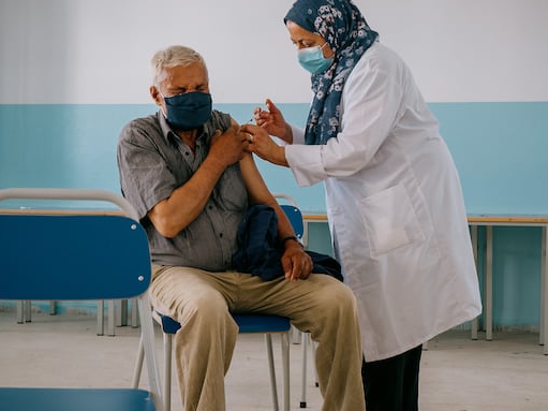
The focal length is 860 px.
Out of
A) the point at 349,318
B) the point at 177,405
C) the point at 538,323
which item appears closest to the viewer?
the point at 349,318

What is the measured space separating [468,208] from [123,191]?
3192mm

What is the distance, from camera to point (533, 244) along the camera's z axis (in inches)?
199

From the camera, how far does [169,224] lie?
2356 millimetres

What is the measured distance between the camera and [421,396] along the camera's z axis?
11.4 feet

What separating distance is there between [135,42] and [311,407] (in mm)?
3201

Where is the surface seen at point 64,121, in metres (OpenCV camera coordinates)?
(-1.39, -0.56, 5.78)

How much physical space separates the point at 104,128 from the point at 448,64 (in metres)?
2.26

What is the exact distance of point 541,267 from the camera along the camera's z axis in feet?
16.6

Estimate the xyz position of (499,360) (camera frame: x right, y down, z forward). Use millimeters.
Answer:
(1132, 776, 4284)

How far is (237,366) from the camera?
13.2 ft

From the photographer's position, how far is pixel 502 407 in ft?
10.7

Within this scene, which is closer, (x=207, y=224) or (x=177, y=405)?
(x=207, y=224)

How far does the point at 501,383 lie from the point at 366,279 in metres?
1.45

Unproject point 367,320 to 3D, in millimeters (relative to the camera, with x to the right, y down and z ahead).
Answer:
(279, 343, 2562)

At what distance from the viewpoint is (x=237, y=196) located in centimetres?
255

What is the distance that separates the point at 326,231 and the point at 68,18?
2.22 m

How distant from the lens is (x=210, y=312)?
2141 millimetres

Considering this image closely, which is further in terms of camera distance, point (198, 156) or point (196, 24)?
point (196, 24)

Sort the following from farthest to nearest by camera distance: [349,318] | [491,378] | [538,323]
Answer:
[538,323] → [491,378] → [349,318]

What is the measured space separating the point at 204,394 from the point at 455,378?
1.99 metres

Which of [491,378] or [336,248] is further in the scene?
[491,378]

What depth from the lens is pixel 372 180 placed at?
2578mm
